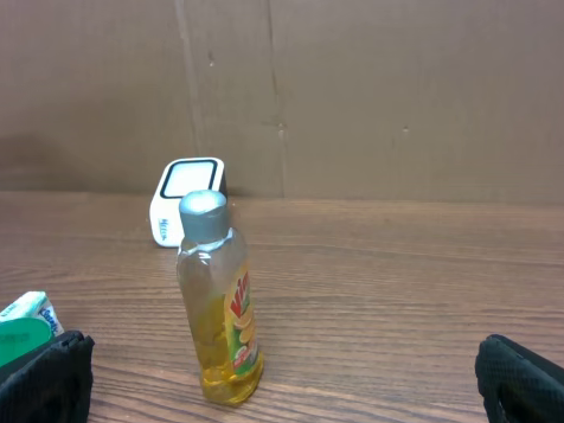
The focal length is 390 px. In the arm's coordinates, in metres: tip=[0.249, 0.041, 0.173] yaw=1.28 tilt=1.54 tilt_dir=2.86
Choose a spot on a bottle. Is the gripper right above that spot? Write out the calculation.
Bottle: at (211, 261)
Spot straight below the gripper: below the picture
Offset right in the picture ≈ -0.058 m
Offset up in the picture ≈ 0.139 m
Picture right, in the arm's axes = (cos(yaw), sin(yaw)) = (cos(1.28), sin(1.28)) = (0.287, 0.958)
Picture up, in the arm's axes = (-sin(yaw), cos(yaw)) = (-0.958, 0.287)
Move = offset right × picture right + offset up × picture up = -0.058 × (0.287, 0.958) + 0.139 × (-0.958, 0.287) = (-0.150, -0.016) m
Goal = tip + move = (0.249, 0.041) + (-0.150, -0.016) = (0.099, 0.025) m
Length of the move = √((-0.150)² + (-0.016)²) = 0.151 m
Lined up (within 0.02 m)? 0.151 ≥ 0.02, so no
